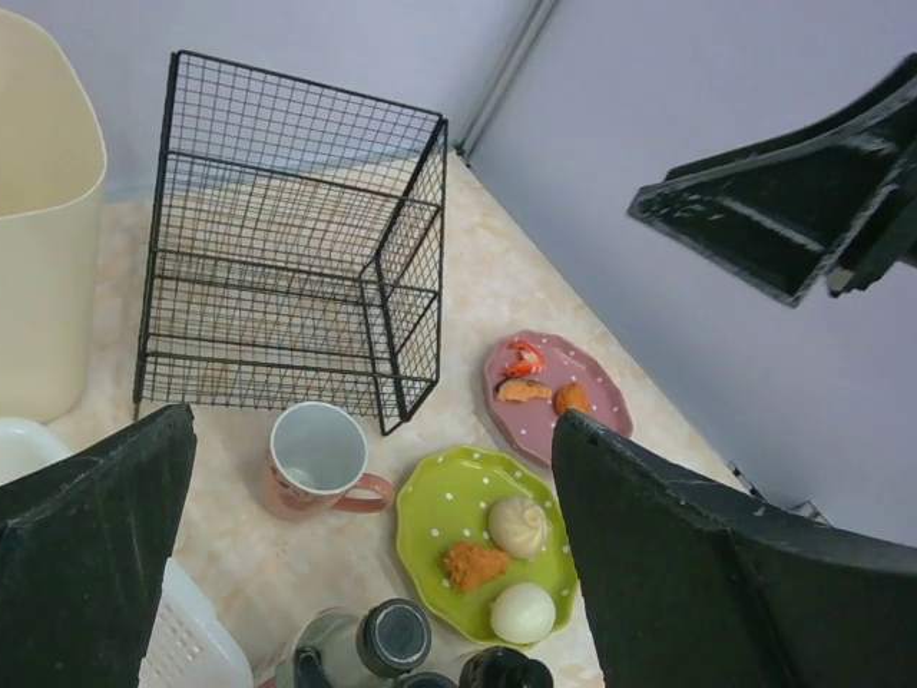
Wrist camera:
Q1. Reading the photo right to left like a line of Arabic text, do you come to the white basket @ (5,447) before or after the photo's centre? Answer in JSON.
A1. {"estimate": "after"}

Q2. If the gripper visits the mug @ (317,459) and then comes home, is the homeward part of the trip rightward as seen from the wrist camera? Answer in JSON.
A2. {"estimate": "yes"}

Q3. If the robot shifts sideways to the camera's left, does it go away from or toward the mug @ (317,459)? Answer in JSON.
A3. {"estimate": "toward"}

